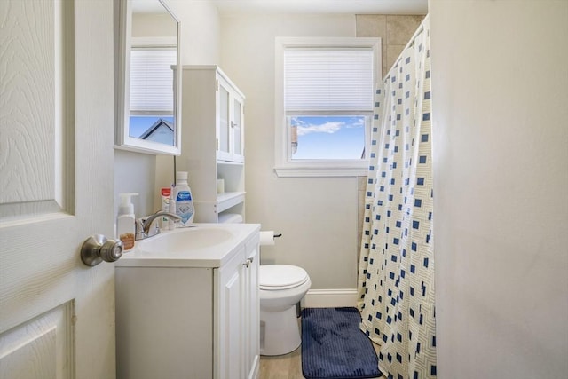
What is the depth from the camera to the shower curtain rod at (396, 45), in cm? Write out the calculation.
Edge pixels: (424, 15), (382, 76)
Actual size parallel to the image plane ~ 40.9 cm
Size in the image = sqrt((424 - 382)**2 + (76 - 15)**2) = 74 px
Focal length ~ 280 px
Distance = focal length * actual size / size in the image = 280 * 40.9 / 74 = 154.8 cm
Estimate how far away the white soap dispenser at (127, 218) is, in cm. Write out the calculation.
Edge pixels: (126, 193), (126, 251)
Actual size parallel to the image plane ~ 19.4 cm
Size in the image = 251 - 193 = 58 px
Distance = focal length * actual size / size in the image = 280 * 19.4 / 58 = 93.7 cm
